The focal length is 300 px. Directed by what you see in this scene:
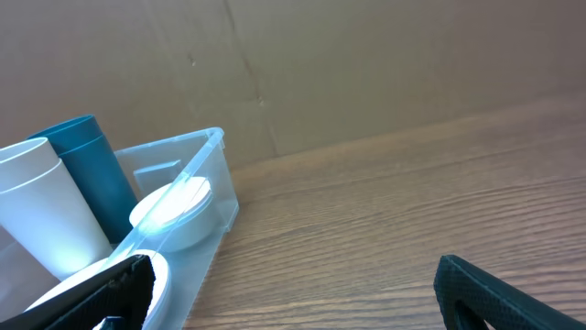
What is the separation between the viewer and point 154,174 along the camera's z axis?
0.505 metres

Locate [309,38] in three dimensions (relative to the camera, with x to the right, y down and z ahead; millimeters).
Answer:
(34, -232, 546)

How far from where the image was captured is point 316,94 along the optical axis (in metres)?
0.591

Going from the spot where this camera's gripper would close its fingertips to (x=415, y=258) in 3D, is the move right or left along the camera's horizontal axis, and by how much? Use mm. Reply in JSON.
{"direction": "right", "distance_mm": 133}

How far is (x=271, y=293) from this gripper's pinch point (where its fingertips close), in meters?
0.253

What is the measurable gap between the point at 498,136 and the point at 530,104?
14.4 cm

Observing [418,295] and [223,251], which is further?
[223,251]

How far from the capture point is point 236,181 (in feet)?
1.955

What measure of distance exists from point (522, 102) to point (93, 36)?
32.69 inches

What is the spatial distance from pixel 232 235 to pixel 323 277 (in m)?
0.167

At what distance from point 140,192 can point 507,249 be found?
53.7cm

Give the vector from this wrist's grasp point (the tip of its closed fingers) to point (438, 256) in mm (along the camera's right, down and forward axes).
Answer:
(154, 61, 213)

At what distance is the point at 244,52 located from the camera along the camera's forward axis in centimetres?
56.4

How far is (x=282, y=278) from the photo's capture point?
339mm

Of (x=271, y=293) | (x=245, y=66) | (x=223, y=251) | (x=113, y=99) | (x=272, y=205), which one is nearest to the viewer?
(x=271, y=293)

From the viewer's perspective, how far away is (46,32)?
21.94 inches

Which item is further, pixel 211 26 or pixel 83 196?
pixel 211 26

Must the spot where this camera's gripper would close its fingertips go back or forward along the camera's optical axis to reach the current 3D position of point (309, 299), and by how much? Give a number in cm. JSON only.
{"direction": "forward", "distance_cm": 20.9}

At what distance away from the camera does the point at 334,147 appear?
61.5cm

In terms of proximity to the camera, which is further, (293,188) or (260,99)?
(260,99)

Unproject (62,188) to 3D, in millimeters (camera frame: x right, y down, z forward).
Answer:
(-285, 31, 369)

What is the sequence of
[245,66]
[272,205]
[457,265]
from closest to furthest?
[457,265] → [272,205] → [245,66]

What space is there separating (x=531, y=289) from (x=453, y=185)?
0.561ft

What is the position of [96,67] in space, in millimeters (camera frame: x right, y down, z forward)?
(-385, -191, 584)

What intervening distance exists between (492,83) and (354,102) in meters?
0.262

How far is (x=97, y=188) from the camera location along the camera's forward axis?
0.442 metres

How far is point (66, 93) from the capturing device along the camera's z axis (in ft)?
2.000
